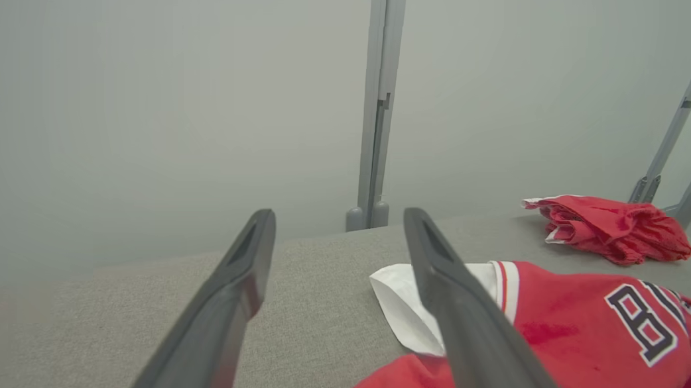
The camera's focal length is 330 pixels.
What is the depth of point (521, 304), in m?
0.257
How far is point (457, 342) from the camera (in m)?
0.069
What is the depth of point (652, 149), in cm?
105.4
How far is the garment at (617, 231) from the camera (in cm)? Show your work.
Real size ~ 17.0 cm
Edge pixels: (548, 224), (687, 240)
Size in the image = sqrt((687 - 548)**2 + (240 - 224)**2) = 140 px
Distance = focal length * real size / size in the image = 330 * 17.0 / 140 = 40.1 cm
